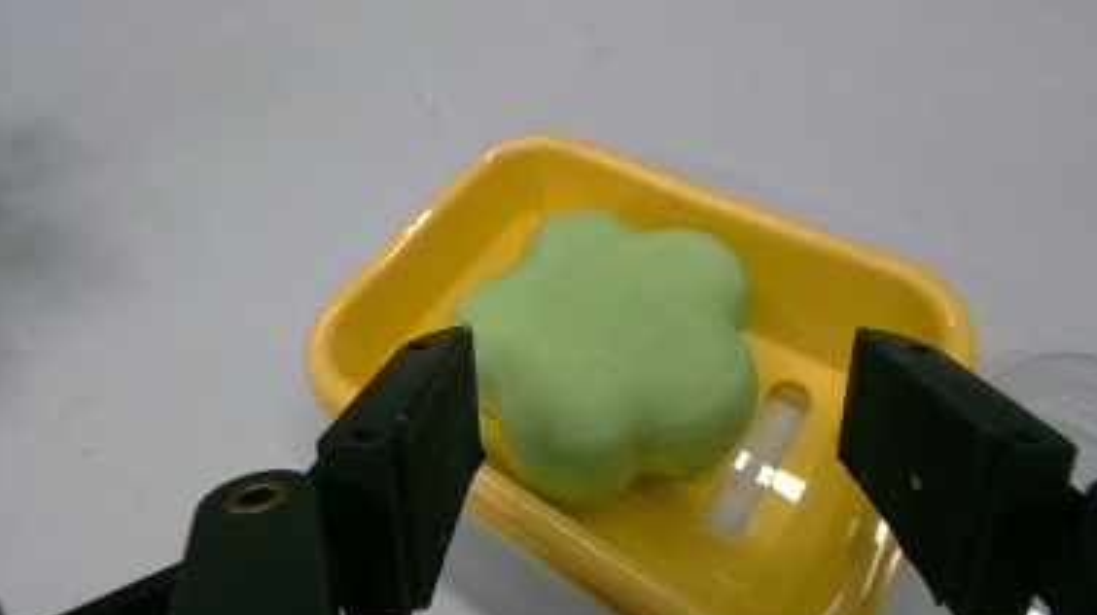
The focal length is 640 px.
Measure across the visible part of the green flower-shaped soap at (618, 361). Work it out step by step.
Actual size ≈ 6.0 cm
Edge pixels: (568, 211), (656, 473)
Size in the image = √((656 − 568)² + (473 − 211)²) = 276 px
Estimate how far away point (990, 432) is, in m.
0.067
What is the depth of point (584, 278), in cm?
12.8
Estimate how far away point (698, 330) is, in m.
0.121
